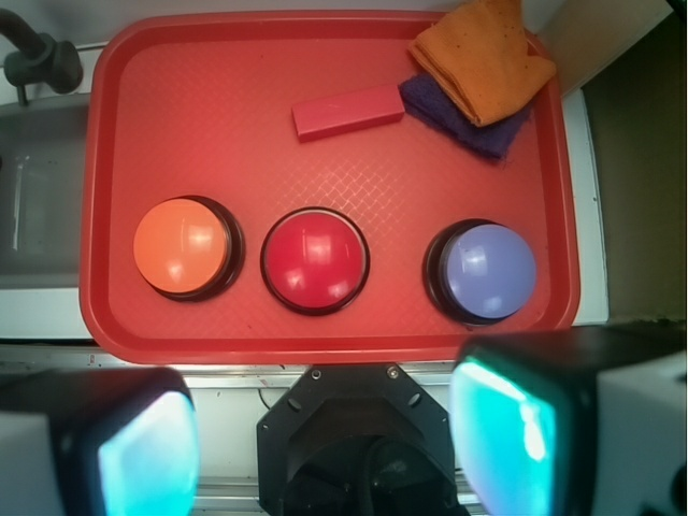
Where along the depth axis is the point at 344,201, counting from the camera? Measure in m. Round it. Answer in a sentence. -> The estimated depth of the point at 344,201 from the camera is 0.30 m.
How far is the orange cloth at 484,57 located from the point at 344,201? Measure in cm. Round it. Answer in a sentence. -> In the real scene, the orange cloth at 484,57 and the point at 344,201 are separated by 16 cm, point to point.
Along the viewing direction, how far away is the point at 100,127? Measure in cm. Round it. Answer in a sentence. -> The estimated depth of the point at 100,127 from the camera is 29 cm.
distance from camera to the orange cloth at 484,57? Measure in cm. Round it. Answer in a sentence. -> The estimated depth of the orange cloth at 484,57 from the camera is 28 cm.
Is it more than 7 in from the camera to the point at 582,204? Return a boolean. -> True
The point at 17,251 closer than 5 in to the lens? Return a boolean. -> False
